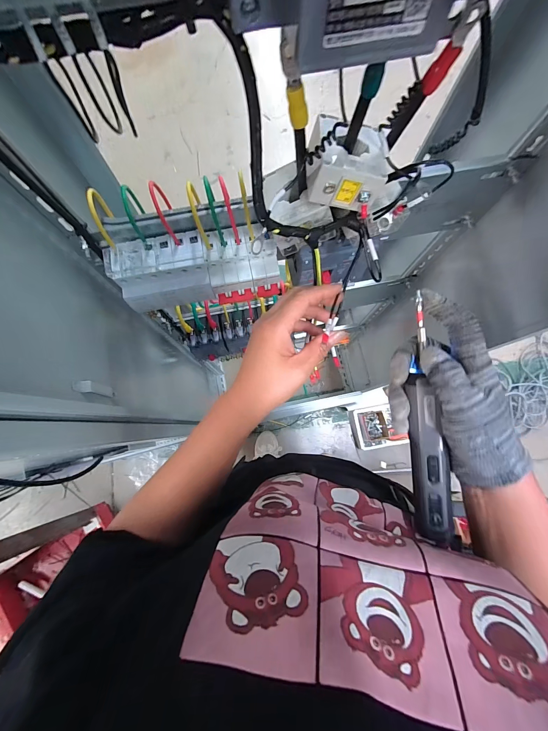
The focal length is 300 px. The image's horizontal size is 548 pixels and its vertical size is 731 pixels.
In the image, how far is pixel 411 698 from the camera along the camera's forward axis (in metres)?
0.141

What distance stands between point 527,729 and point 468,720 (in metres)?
0.025

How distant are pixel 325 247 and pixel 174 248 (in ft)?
0.607

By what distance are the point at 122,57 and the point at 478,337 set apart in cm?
202.8

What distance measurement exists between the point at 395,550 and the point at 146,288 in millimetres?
367

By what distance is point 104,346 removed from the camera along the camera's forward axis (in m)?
0.421

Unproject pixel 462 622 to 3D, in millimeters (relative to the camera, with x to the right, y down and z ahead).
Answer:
(104, 142, 167)

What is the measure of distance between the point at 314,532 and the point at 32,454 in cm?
62.6

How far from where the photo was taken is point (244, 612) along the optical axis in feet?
0.522

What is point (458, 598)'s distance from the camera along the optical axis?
17.7cm

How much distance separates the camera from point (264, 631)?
15.4 cm

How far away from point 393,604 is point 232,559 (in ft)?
0.317

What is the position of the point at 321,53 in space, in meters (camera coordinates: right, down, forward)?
(0.024, -0.158, 0.152)

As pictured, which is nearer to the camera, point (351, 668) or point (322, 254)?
point (351, 668)

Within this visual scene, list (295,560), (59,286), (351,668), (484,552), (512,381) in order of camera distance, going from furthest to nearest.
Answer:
(512,381) → (59,286) → (484,552) → (295,560) → (351,668)

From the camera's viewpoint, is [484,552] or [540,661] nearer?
[540,661]

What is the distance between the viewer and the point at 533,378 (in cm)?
131.5

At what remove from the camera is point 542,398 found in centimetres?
129.0

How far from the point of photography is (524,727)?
13.4cm

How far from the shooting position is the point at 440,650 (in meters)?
0.156

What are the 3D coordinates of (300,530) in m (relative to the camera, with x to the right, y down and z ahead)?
(0.018, 0.113, 0.205)

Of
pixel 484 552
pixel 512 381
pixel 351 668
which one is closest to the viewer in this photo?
pixel 351 668

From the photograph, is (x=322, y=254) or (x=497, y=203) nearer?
(x=322, y=254)
